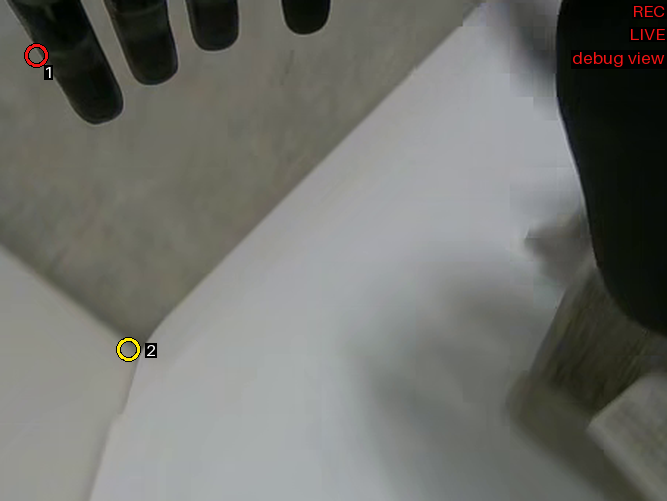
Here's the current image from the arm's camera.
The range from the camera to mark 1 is 22.6 inches.
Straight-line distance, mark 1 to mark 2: 13.1 inches.
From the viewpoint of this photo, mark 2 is 26.0 inches away.
